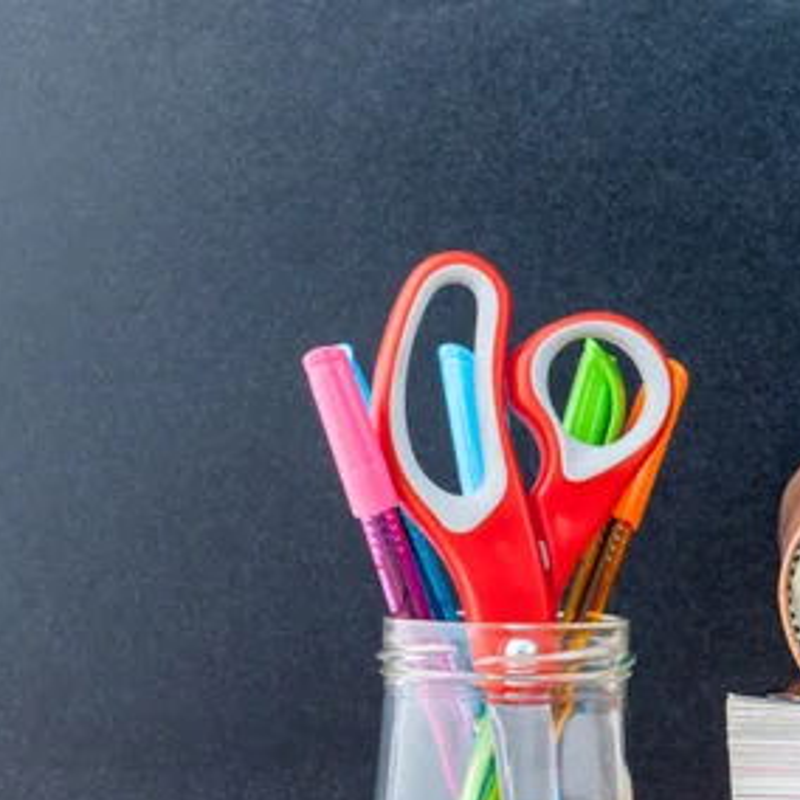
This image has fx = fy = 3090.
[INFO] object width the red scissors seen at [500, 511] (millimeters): 64
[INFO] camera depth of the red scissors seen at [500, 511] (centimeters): 70.7
